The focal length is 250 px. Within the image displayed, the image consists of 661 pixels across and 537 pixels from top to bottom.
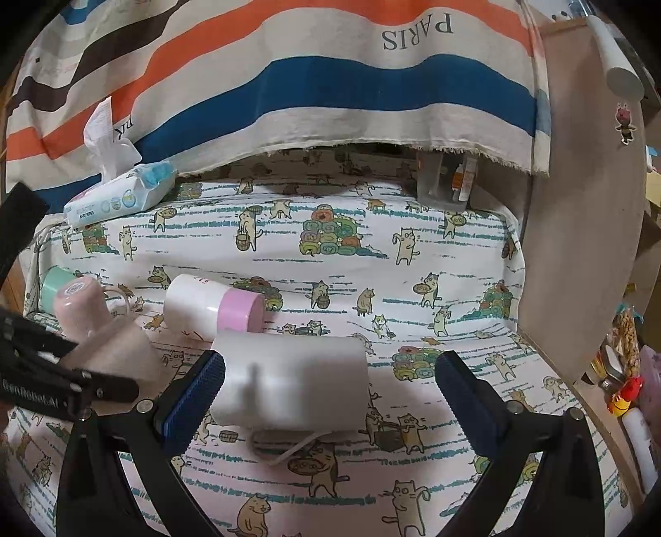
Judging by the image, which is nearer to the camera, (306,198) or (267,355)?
(267,355)

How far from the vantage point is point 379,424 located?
193 millimetres

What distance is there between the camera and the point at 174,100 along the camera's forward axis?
0.256 meters

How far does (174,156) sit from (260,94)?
7.68 inches

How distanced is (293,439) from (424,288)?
10.51 inches

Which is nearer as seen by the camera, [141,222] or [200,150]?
[141,222]

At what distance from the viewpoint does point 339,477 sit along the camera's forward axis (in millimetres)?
146

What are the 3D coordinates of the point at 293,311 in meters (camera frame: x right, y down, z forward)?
(-0.052, 0.046, 0.352)

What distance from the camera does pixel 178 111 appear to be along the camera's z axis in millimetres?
268

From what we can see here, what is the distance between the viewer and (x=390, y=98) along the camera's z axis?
0.263 metres

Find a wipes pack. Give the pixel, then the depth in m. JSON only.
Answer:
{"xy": [120, 194], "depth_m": 0.253}

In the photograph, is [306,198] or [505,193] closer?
[306,198]

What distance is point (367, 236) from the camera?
1.007ft

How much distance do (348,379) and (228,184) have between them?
0.348 meters

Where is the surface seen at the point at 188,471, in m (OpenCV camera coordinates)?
(-0.111, 0.151, 0.132)

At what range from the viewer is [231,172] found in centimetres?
40.7

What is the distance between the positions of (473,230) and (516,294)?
0.445 feet

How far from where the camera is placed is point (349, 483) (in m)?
0.140

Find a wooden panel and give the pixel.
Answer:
(578, 206)
